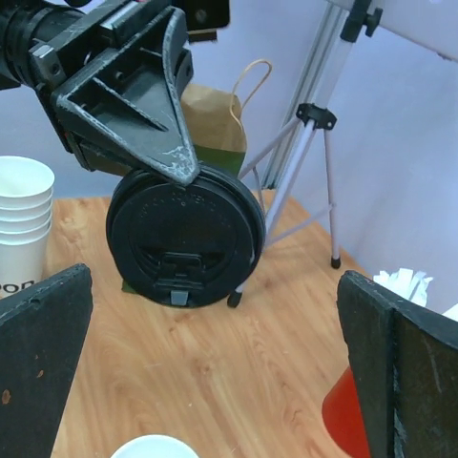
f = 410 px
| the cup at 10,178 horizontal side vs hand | left |
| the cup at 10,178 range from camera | 19.8 inches |
